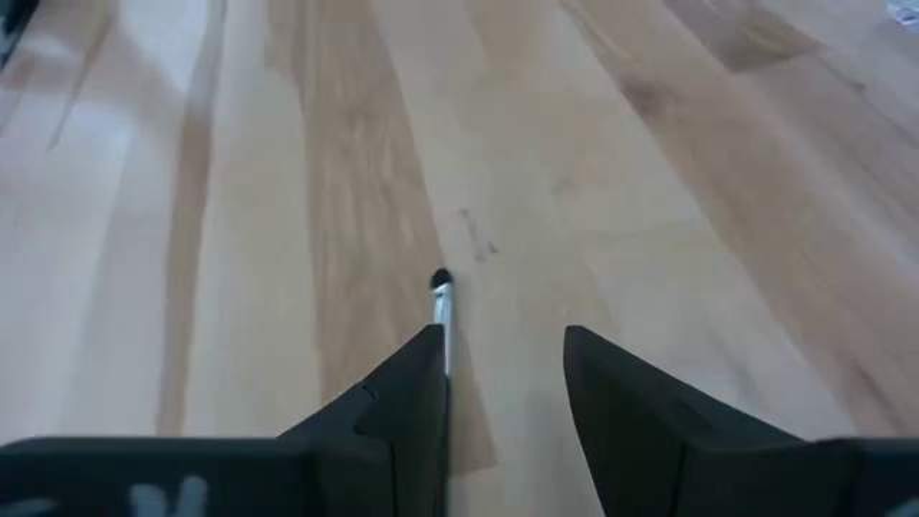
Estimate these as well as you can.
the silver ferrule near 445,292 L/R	left
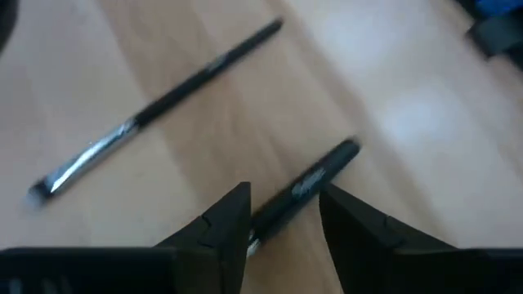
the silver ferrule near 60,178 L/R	left
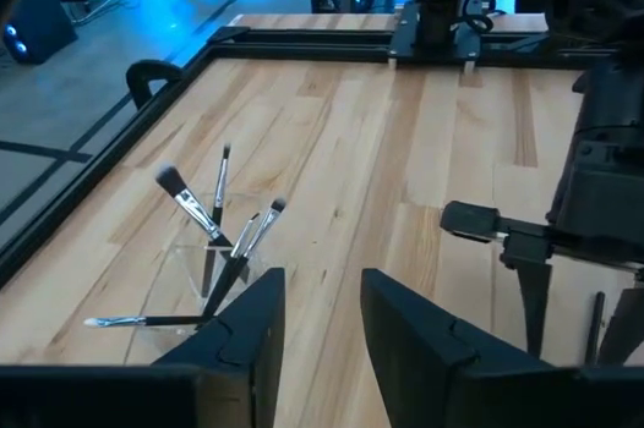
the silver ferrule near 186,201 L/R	left
